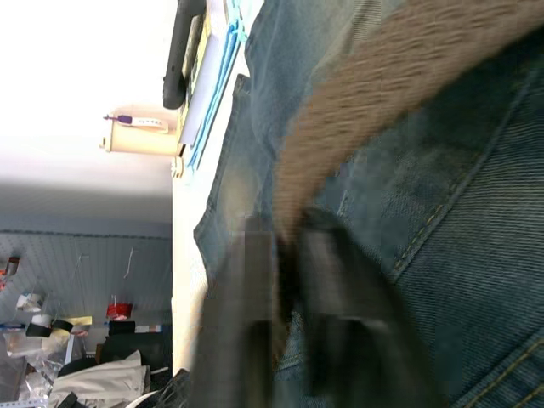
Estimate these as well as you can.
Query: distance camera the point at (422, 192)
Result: roughly 0.149 m
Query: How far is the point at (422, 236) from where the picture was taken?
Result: roughly 0.148 m
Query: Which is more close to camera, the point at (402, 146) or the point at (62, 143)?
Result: the point at (402, 146)
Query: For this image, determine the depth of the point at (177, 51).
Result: roughly 0.562 m
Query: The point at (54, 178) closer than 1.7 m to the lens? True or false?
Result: true
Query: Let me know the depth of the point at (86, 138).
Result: roughly 0.855 m
